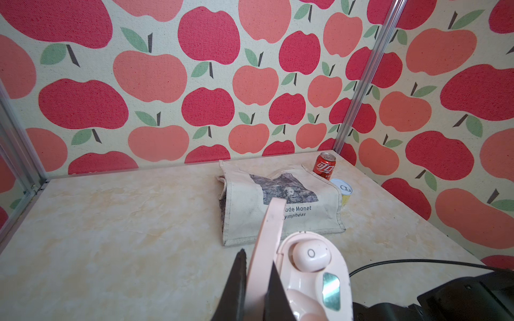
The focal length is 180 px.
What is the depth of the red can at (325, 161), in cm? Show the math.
Actual span ≈ 8.1 cm
Opposite edges: (320, 175), (329, 153)
Span in the image = √((329 - 320)² + (175 - 153)²) = 24 px
Distance = focal length · actual span / span in the image = 180 · 8.1 / 24 = 60.8 cm
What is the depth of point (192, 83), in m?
0.583
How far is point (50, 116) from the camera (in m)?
0.474
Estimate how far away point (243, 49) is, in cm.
59.8
